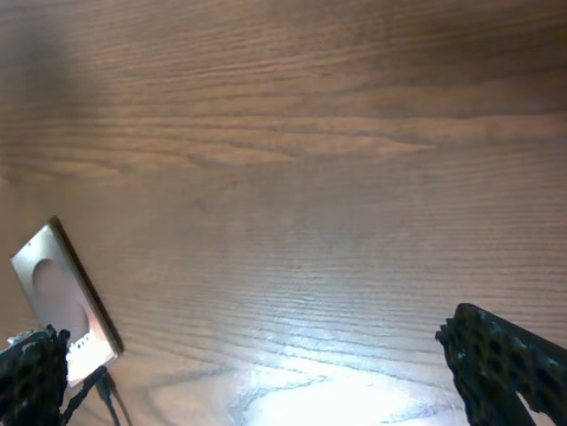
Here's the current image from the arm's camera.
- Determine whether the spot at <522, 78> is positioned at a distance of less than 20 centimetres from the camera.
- no
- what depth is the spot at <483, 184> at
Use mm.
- 290 millimetres
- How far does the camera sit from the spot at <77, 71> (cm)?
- 39.2 centimetres
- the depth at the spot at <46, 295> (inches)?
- 15.1 inches
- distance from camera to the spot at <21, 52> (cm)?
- 41.6 centimetres
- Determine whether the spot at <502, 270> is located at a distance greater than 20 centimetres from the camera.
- yes
